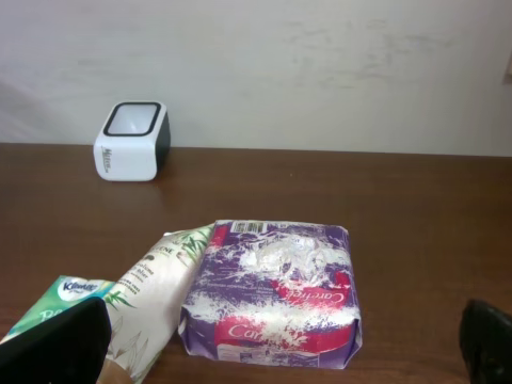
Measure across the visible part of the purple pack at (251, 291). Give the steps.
Real size ≈ 12.1 cm
Edge pixels: (190, 289), (356, 297)
Size in pixels = √((356 - 190)² + (297 - 289)²) = 166 px
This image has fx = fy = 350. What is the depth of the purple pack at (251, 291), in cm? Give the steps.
Depth = focal length · real size / size in pixels = 350 · 12.1 / 166 = 25.5 cm
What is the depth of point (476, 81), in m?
0.557
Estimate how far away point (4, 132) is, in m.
0.647
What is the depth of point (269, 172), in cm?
55.4
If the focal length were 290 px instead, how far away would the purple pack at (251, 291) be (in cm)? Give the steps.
Depth = focal length · real size / size in pixels = 290 · 12.1 / 166 = 21.1 cm
